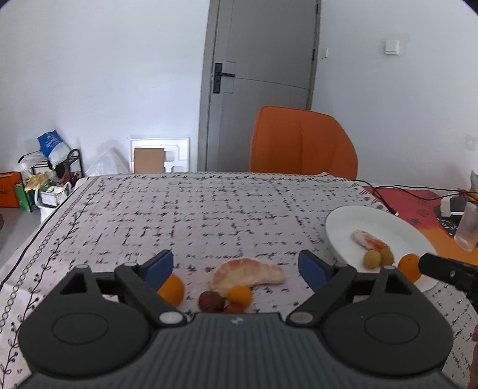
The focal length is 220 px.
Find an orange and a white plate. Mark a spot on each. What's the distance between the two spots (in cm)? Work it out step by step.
Orange: pixel (239, 295), depth ≈ 20.0 cm
White plate: pixel (404, 239), depth ≈ 29.7 cm
Gap across the image ≈ 28.3 cm
Depth gap = 29.7 - 20.0 = 9.7 cm
Straight-line distance = sqrt(gap across the image^2 + depth gap^2) = sqrt(28.3^2 + 9.7^2) = 29.9 cm
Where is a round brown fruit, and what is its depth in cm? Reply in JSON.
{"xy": [209, 301], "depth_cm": 19.1}
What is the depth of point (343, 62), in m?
1.144
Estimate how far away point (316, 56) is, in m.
1.420
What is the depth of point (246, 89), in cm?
150.1
